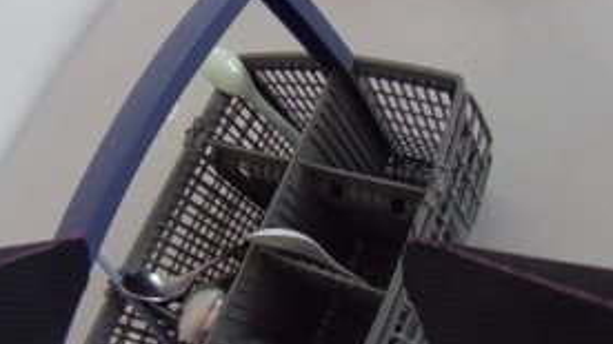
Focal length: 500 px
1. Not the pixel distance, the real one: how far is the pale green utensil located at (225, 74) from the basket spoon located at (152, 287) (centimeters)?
13.2 centimeters
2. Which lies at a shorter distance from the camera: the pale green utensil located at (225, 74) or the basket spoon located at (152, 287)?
the basket spoon
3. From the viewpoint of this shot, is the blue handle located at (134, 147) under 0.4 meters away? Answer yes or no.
yes
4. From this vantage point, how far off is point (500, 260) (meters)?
0.081 meters
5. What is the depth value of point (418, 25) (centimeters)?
41.1 centimeters
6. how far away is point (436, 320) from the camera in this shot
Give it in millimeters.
100 millimeters
